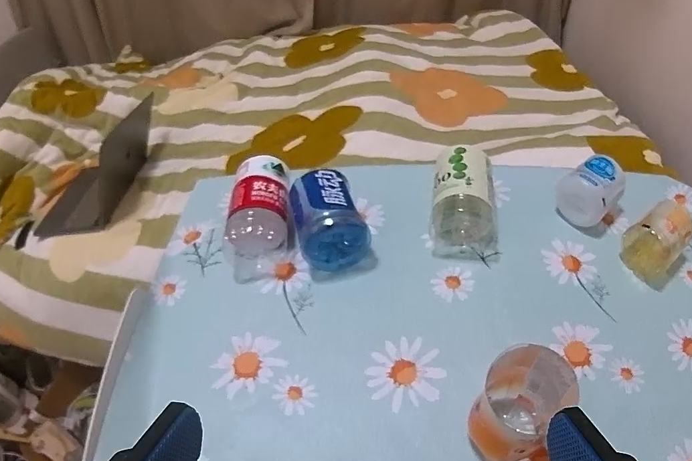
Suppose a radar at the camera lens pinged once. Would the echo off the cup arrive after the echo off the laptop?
no
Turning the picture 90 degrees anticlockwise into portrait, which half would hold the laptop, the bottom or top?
bottom
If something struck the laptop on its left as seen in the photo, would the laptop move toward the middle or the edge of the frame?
the middle
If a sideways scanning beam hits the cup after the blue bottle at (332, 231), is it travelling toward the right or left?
right
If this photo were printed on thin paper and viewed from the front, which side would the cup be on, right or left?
right
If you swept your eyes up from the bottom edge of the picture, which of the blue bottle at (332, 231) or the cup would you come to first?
the cup
